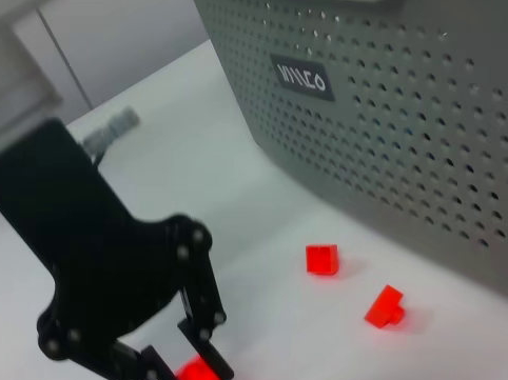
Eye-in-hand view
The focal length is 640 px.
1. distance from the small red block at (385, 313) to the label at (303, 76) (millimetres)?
130
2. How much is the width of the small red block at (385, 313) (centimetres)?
1.5
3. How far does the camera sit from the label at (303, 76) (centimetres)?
33.9
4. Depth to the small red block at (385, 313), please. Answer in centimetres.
31.9
